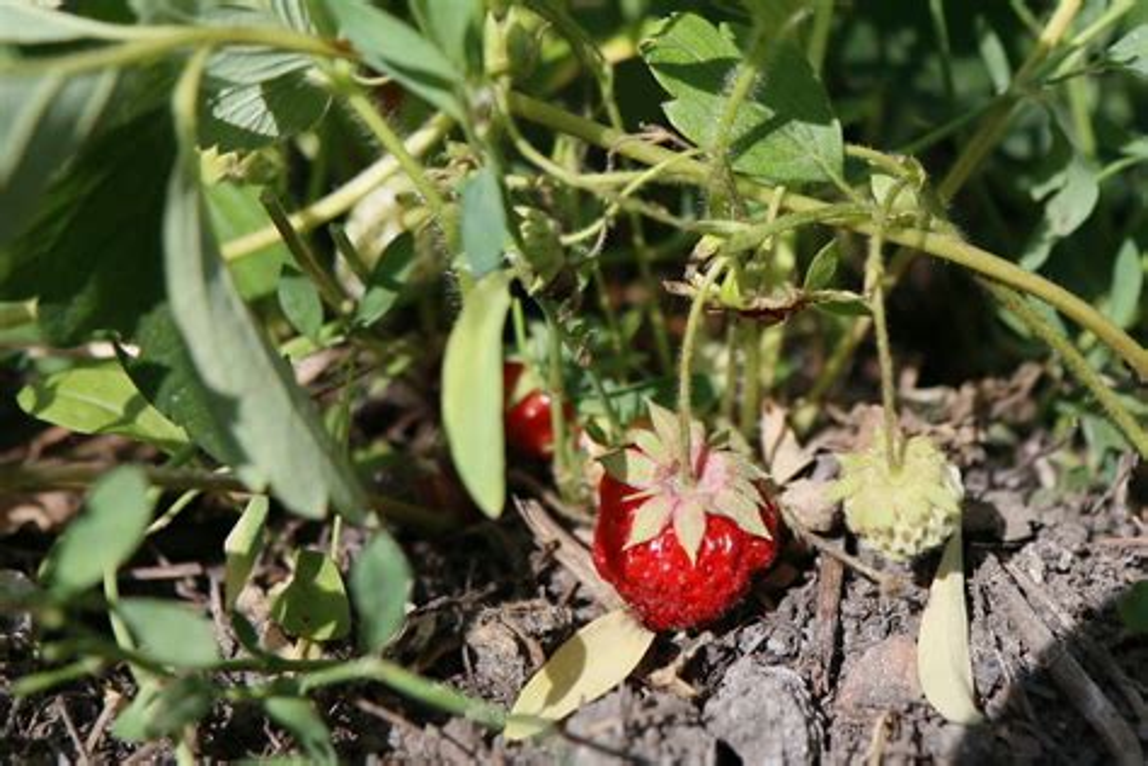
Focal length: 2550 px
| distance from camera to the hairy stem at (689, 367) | 38.3 cm |
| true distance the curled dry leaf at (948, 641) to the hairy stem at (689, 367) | 5.9 cm |
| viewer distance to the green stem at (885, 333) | 37.6 cm |
